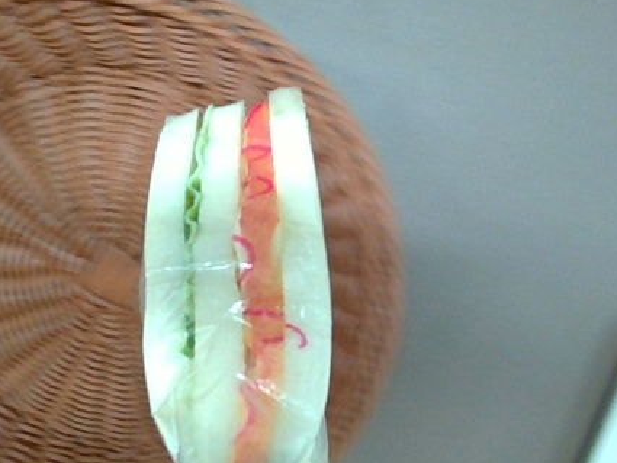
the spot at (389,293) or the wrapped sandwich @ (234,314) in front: the wrapped sandwich @ (234,314)
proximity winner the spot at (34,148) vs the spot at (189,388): the spot at (189,388)
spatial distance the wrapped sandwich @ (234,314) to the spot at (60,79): 21.3 centimetres
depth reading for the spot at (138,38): 26.8 centimetres
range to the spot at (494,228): 32.1 centimetres
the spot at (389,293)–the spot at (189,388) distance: 15.2 centimetres
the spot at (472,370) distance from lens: 33.3 centimetres
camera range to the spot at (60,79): 28.9 centimetres
